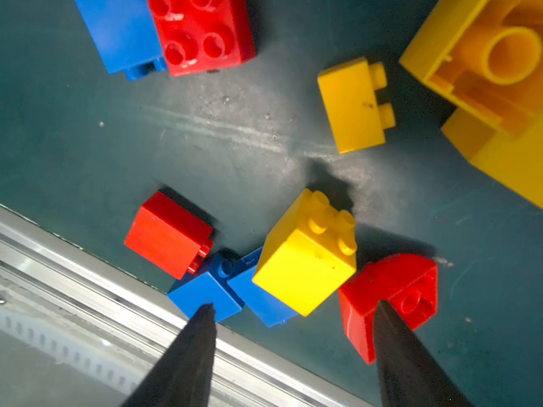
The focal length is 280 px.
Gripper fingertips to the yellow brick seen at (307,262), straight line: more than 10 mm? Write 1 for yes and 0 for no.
1
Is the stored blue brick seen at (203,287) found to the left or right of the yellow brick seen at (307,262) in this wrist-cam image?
left
